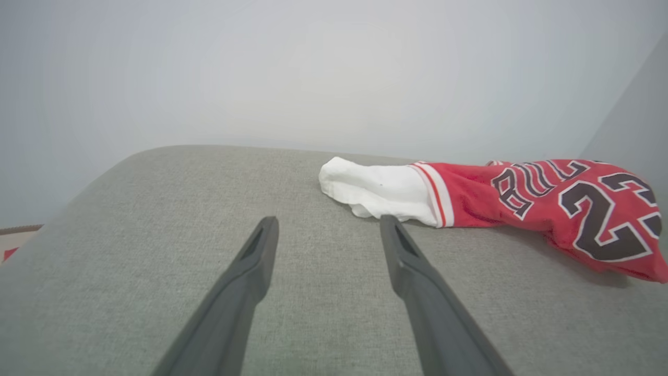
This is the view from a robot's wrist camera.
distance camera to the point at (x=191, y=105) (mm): 530
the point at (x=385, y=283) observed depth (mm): 216
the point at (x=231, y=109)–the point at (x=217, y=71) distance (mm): 79
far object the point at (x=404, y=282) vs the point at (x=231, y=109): point at (x=231, y=109)
